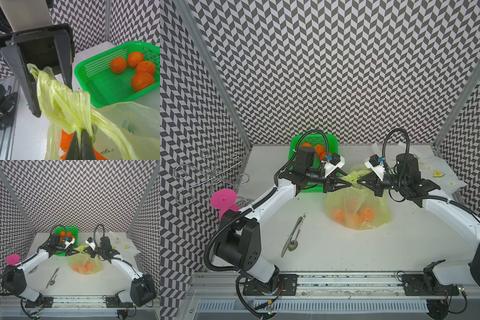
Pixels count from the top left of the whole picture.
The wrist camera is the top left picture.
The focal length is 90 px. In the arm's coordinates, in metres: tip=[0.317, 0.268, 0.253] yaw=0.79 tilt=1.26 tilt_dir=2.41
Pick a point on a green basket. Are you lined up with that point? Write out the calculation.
Green basket: at (81, 69)
Where the gripper would land if it went straight down: (75, 134)
Offset right in the picture ≈ 0.007 m
Offset up in the picture ≈ 0.334 m
Picture right, in the arm's axes = (cos(yaw), sin(yaw)) = (cos(0.79), sin(0.79)) = (0.704, 0.710)
Picture up, in the arm's axes = (-sin(yaw), cos(yaw)) = (-0.710, 0.704)
Move = offset right · picture right + offset up · picture up = 0.007 · (0.704, 0.710) + 0.334 · (-0.710, 0.704) = (-0.232, 0.240) m
New position = tip + move = (0.317, 0.268) + (-0.232, 0.240) = (0.085, 0.508) m
Length of the move = √((-0.232)² + 0.240²) = 0.334 m
Lined up (within 0.02 m)? 0.334 ≥ 0.02, so no
